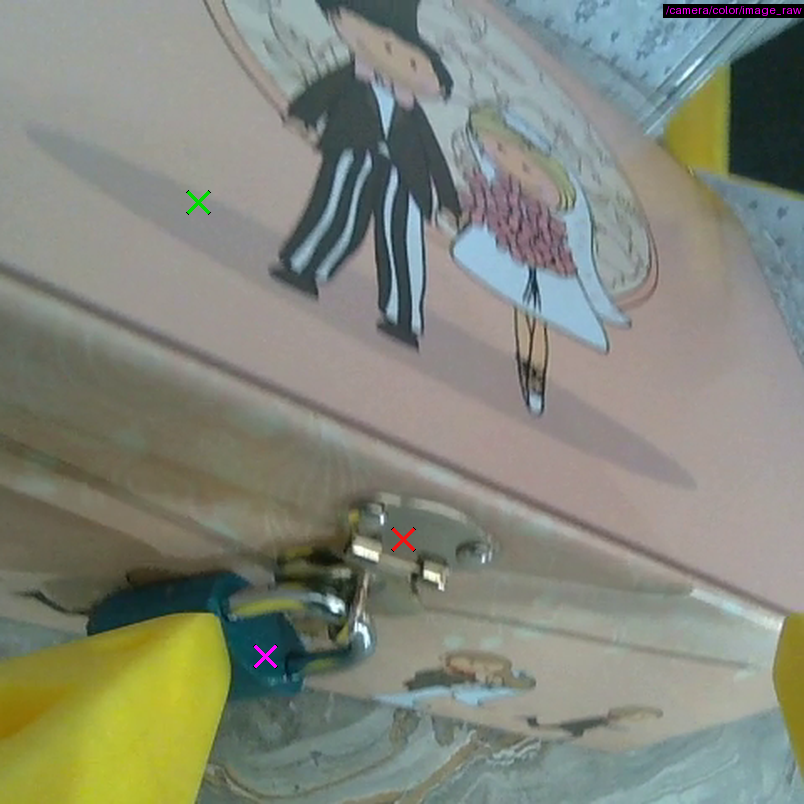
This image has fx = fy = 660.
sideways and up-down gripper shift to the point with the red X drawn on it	0.012 m left, 0.017 m up
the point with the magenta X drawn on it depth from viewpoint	0.100 m
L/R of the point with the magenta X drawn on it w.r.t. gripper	Left
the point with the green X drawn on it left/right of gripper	Left
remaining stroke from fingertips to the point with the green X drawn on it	0.011 m
